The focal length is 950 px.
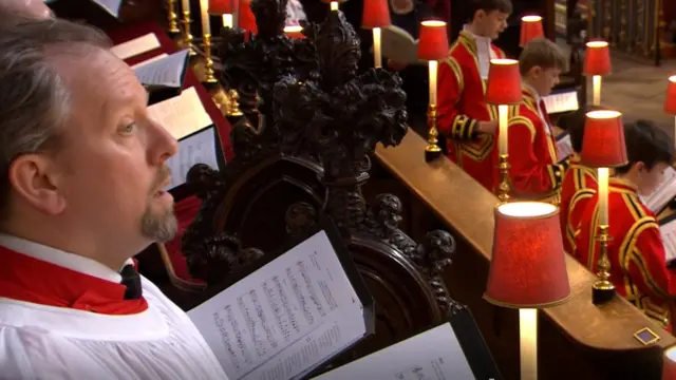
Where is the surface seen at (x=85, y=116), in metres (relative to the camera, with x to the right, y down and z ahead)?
(-0.29, -0.09, 1.11)

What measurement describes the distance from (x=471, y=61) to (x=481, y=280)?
69.9 inches

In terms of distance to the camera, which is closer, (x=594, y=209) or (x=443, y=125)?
(x=594, y=209)

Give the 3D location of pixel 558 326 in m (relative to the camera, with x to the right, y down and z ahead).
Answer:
(0.53, 0.33, 2.27)

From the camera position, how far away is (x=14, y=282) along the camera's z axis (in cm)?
113

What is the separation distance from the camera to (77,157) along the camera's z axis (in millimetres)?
1104

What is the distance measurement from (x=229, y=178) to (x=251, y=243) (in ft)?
0.64

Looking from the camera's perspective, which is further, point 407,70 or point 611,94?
point 611,94

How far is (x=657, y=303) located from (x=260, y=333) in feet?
5.86

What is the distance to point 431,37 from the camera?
12.1ft

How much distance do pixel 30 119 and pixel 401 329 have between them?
0.81 meters

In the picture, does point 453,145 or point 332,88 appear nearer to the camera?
point 332,88

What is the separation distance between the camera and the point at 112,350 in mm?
1139

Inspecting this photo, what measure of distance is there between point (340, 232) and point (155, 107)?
4.10ft

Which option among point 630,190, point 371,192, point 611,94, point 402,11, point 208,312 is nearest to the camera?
point 208,312

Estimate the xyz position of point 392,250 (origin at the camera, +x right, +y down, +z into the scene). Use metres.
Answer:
(0.09, 0.10, 1.57)

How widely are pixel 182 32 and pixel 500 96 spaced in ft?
6.89

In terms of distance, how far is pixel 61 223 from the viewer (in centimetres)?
113

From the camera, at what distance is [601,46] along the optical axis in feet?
13.2

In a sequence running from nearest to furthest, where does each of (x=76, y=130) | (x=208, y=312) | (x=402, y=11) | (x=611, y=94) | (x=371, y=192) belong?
(x=76, y=130) → (x=208, y=312) → (x=371, y=192) → (x=402, y=11) → (x=611, y=94)

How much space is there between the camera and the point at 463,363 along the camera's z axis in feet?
4.18

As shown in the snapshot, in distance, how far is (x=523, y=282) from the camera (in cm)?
176

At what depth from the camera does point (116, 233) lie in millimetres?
1157
